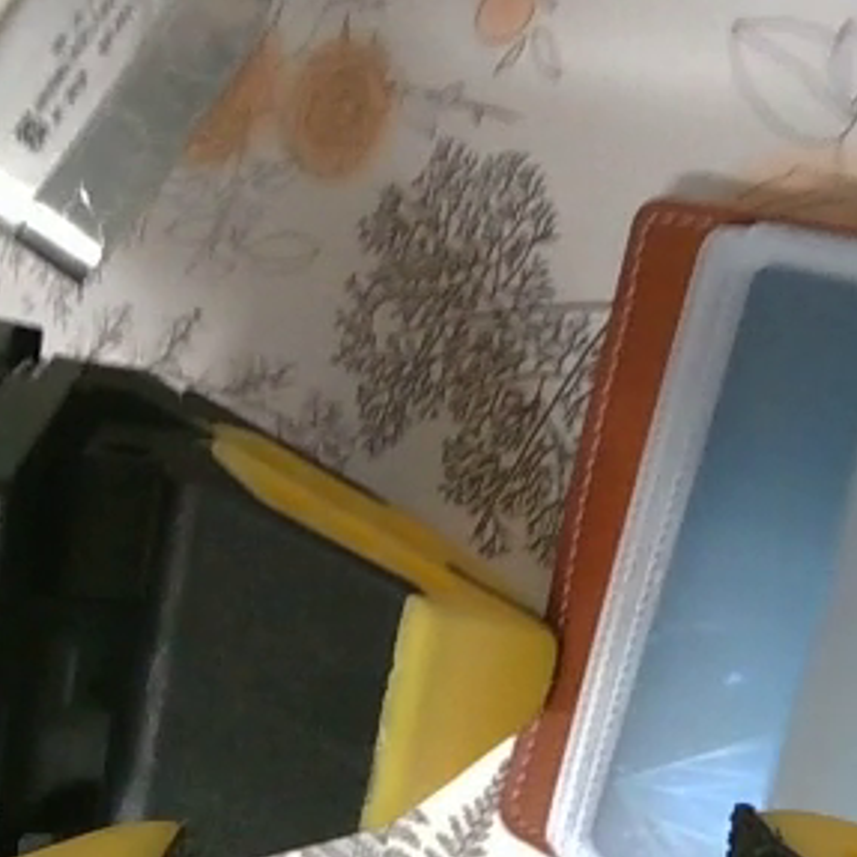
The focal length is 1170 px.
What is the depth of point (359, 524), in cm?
17.4
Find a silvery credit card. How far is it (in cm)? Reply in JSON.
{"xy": [103, 70], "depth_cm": 13.2}
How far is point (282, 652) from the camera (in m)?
0.151
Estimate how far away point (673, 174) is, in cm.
18.0
